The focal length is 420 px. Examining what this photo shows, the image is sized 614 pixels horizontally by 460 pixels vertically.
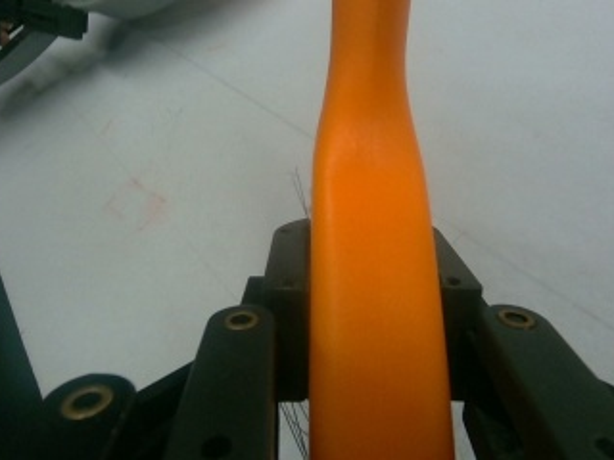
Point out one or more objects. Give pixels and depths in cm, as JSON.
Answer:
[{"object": "handle", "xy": [375, 267], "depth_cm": 7.6}]

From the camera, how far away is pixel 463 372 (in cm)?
7.7

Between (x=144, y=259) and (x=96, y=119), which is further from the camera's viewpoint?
(x=96, y=119)

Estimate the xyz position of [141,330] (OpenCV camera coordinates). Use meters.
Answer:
(-0.086, 0.052, 0.217)

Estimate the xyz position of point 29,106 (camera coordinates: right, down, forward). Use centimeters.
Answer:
(-25.0, -11.2, 37.9)

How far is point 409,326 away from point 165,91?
0.986 ft

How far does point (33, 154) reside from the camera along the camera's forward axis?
1.111ft

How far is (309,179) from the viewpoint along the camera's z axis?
225mm

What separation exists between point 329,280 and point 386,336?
0.014 meters

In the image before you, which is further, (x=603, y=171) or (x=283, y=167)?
(x=283, y=167)

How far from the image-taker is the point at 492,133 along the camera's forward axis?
199 millimetres

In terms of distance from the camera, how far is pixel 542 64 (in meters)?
0.208

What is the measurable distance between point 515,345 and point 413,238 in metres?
0.025

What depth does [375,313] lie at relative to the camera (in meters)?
0.072

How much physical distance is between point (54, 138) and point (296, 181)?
0.757 feet

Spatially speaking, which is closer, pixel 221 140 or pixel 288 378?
pixel 288 378

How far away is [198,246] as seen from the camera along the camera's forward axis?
23.1 cm

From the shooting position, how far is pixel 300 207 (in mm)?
218
